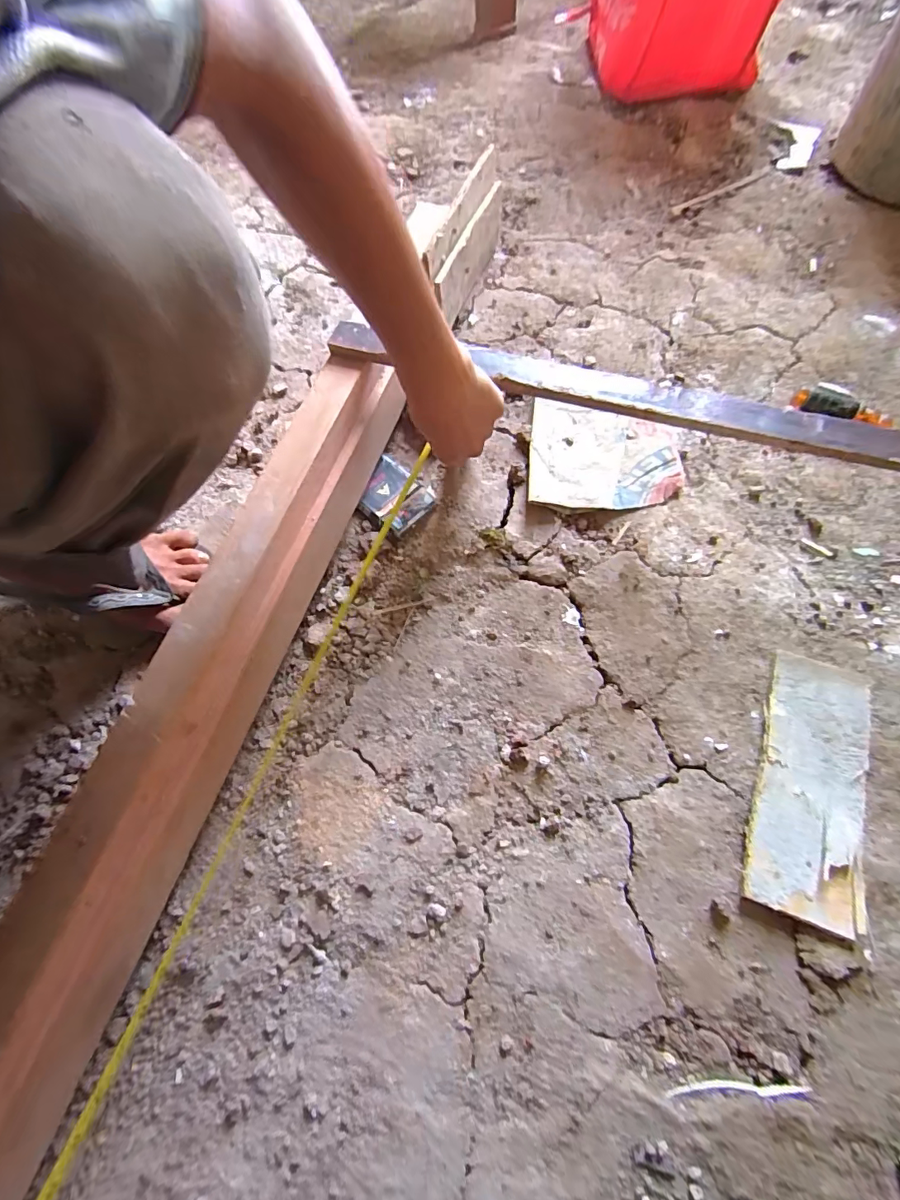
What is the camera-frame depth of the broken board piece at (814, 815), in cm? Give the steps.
Edges: (812, 659), (807, 925)
Actual span parallel to the image plane ≈ 23.3 cm
Span in pixels = √((812 - 807)² + (925 - 659)²) = 266 px
Focal length ≈ 480 px
Distance = focal length × actual span / span in pixels = 480 × 23.3 / 266 = 42.0 cm
